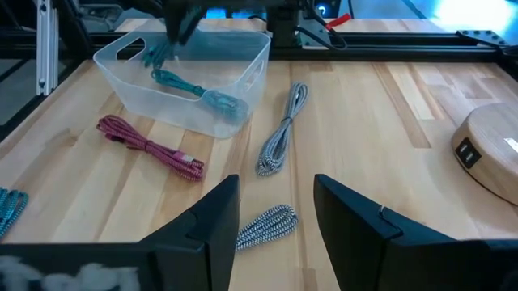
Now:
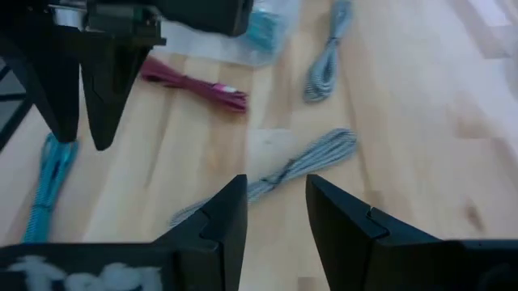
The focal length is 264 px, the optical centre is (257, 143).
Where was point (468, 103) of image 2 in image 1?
[398, 187]
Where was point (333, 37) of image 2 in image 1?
[288, 117]
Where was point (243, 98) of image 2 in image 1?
[200, 167]
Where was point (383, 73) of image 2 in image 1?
[328, 153]
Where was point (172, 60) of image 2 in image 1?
[140, 123]
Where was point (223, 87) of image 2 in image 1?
[183, 155]
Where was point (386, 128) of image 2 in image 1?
hidden
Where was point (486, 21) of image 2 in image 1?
[415, 115]
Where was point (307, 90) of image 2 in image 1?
[259, 165]
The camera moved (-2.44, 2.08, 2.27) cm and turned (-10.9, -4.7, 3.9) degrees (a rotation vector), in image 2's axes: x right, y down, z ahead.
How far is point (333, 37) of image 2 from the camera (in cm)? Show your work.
Match in image 1: (288, 117)
Lens distortion: small
Without the rotation = (288, 117) rotated by (10.9, 4.7, -3.9) degrees = (308, 61)
Disparity in x = 308 − 333 = -25 px
Pixels from centre = 308 − 257 = 51 px
Depth = (focal length × move right − pixels from centre × move ahead) ÷ disparity = (264 × (-2.44) − 51 × 2.27) ÷ (-25) = (-644.16 − 115.77) ÷ (-25) = -759.93 ÷ (-25) = 30.4 cm
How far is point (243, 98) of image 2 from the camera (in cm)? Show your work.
Match in image 1: (200, 167)
Lens distortion: small
Without the rotation = (200, 167) rotated by (10.9, 4.7, -3.9) degrees = (222, 120)
Disparity in y = 120 − 98 = 22 px
Pixels from centre = 120 − 143 = -23 px
Depth = (focal length × move down − pixels from centre × move ahead) ÷ disparity = (264 × 2.08 − (-23) × 2.27) ÷ 22 = (549.12 − (-52.21)) ÷ 22 = 601.33 ÷ 22 = 27.3 cm
